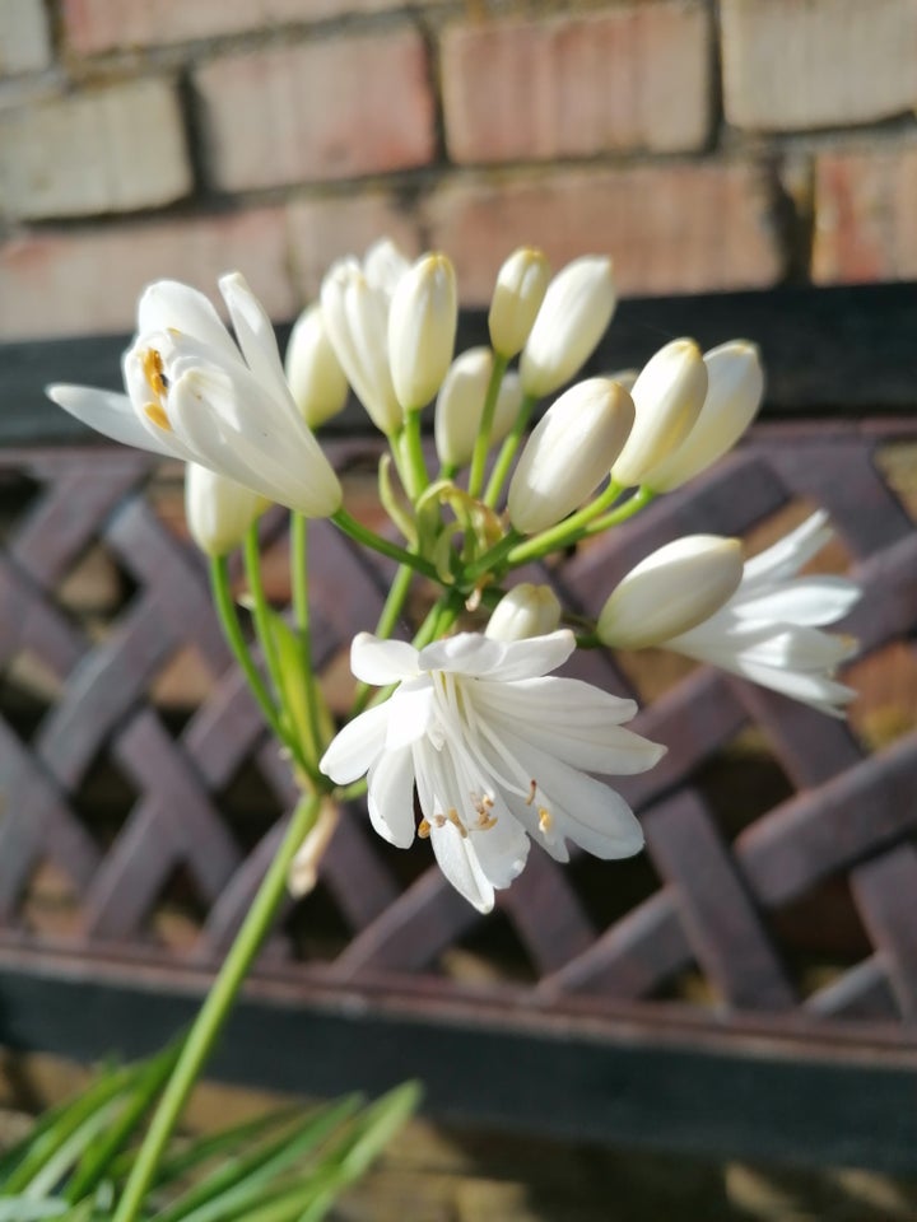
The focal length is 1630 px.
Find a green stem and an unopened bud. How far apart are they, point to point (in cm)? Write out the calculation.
Green stem: pixel (303, 623), depth ≈ 28.9 cm
Unopened bud: pixel (362, 340), depth ≈ 27.5 cm
Gap across the image ≈ 4.9 cm
Depth gap = 28.9 - 27.5 = 1.4 cm
Distance = √(gap across the image² + depth gap²) = √(4.9² + 1.4²) = 5.1 cm
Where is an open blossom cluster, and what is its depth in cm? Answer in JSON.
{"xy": [476, 527], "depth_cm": 25.8}
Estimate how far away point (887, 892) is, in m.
0.386
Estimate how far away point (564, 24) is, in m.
0.384
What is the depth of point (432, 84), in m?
0.399
